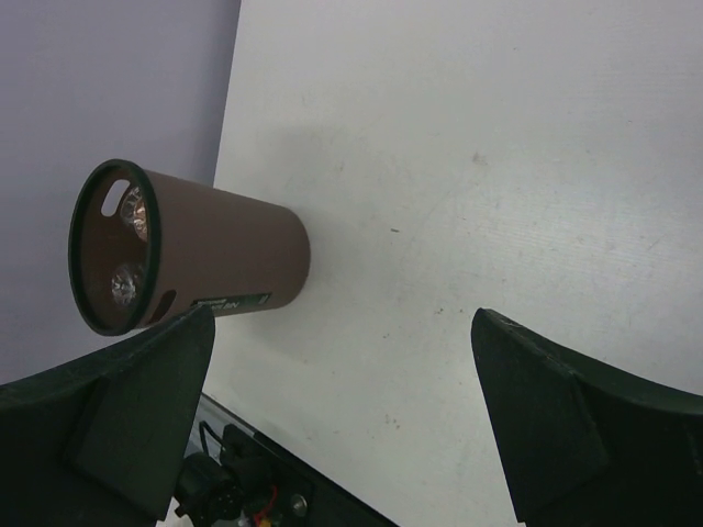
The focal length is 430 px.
**Depth to pixel (x=510, y=111), please. Tell me briefly.**
The distance from the camera to pixel (x=510, y=111) is 0.452 meters.

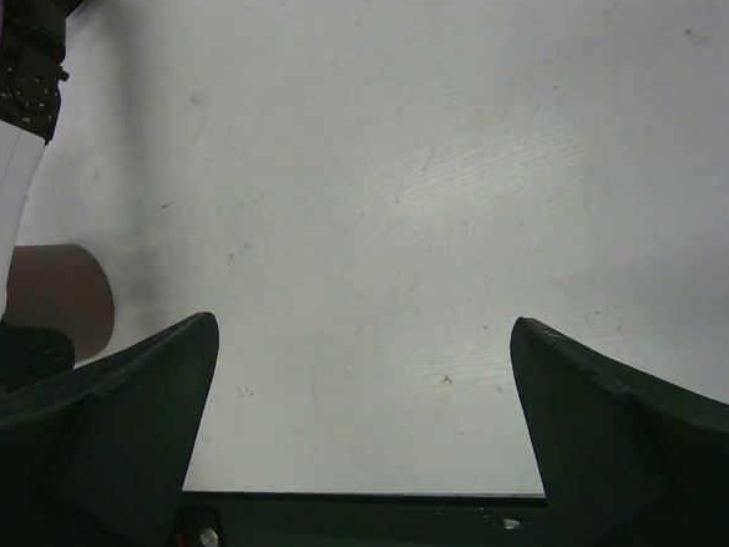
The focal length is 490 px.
**Depth to pixel (x=715, y=33), please. Tell me briefly.**
The distance from the camera to pixel (x=715, y=33) is 0.309 meters.

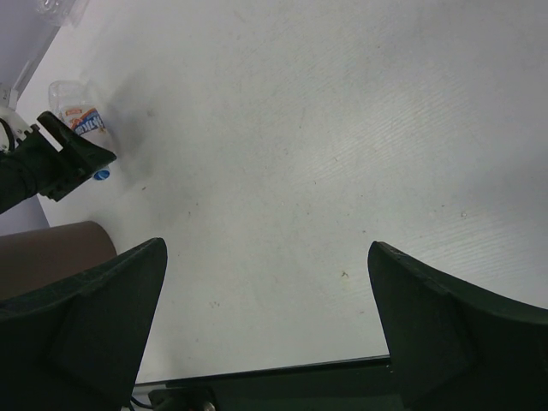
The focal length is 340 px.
**Depth to pixel (x=481, y=14), please. Tell me briefly.**
The distance from the camera to pixel (x=481, y=14) is 0.288 meters.

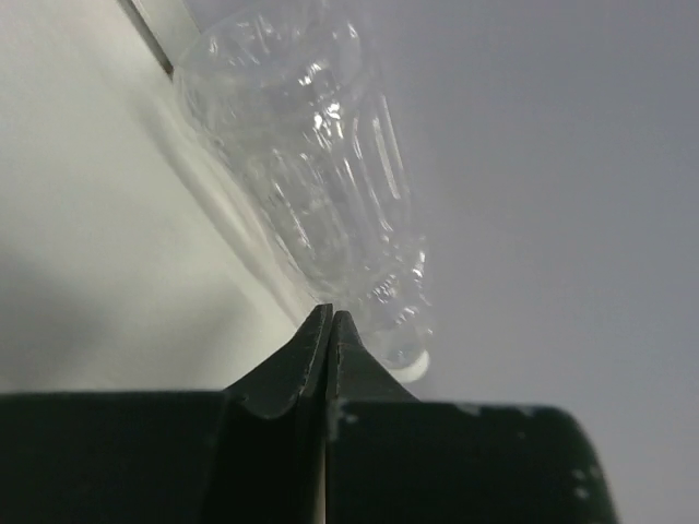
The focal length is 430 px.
**Depth to pixel (x=263, y=371), please. Tell me briefly.**
The distance from the camera to pixel (x=263, y=371) is 0.088 meters.

